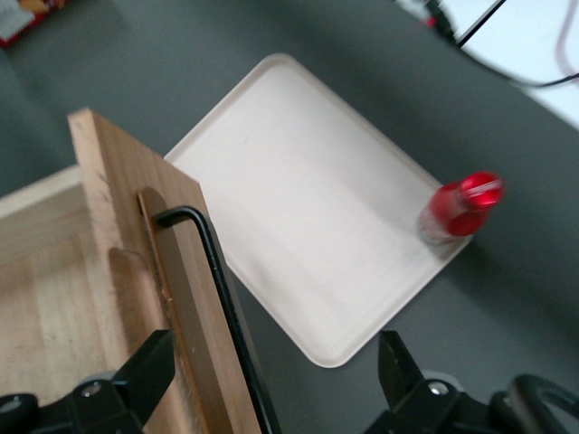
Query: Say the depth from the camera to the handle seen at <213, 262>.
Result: Seen from the camera, the handle seen at <213, 262> lies at a depth of 19.0 cm.
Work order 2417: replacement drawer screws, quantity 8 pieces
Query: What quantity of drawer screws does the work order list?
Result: The work order lists 8 pieces.
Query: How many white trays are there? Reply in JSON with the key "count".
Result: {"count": 1}
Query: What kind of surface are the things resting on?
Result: They are on a plain, dark grey surface.
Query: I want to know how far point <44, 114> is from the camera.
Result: The z-distance from the camera to point <44, 114> is 59.2 cm.
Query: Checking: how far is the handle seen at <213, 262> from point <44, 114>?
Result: A straight line from the handle seen at <213, 262> to point <44, 114> would be 59.0 cm long.
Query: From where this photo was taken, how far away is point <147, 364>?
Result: Point <147, 364> has a depth from the camera of 11.7 cm.
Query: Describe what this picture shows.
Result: A small bottle with a red top is on the edge of a white tray, next to an open wooden drawer with a black handle, with black gripper parts at the bottom of the view.
